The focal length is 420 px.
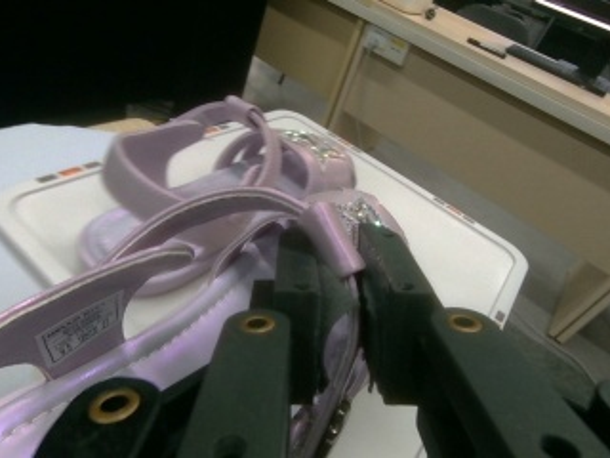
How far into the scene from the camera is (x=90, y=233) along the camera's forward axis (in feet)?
0.616

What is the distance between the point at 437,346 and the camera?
0.218 ft

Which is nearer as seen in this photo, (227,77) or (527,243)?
(227,77)

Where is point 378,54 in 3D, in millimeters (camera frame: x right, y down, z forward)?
(277, -657, 1562)

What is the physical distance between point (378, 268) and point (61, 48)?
1.361m

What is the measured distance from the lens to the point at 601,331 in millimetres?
1648

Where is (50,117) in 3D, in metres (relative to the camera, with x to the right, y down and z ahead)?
(-0.781, -0.343, 1.250)

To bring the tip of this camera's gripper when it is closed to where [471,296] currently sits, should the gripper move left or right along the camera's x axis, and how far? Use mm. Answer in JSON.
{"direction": "right", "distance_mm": 98}

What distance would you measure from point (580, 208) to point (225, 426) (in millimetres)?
1599

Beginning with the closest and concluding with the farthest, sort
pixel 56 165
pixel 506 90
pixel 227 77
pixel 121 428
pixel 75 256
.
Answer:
1. pixel 121 428
2. pixel 75 256
3. pixel 56 165
4. pixel 506 90
5. pixel 227 77

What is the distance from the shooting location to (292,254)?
9.3 centimetres

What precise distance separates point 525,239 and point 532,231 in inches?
4.63

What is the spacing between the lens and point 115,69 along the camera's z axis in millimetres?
1311

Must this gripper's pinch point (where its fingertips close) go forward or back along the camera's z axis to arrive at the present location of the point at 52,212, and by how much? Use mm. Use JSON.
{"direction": "forward", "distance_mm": 95}

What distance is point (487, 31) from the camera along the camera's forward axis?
168.4cm

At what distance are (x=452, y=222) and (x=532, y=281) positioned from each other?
1.801 metres

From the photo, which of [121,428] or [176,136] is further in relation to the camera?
[176,136]

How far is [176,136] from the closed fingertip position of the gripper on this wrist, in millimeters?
122

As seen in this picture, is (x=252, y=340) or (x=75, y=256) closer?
(x=252, y=340)

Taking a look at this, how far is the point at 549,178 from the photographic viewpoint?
1.379 metres

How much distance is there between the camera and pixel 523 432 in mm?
49

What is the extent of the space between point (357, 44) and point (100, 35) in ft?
2.979

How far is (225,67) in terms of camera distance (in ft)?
4.692

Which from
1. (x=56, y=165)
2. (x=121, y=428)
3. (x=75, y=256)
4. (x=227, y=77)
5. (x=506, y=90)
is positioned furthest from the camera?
(x=227, y=77)

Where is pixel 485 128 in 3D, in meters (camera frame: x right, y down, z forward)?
(0.622, -0.345, 1.437)

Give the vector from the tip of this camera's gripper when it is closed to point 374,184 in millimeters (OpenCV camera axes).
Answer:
(48, -42, 216)

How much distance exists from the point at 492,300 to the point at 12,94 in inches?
51.95
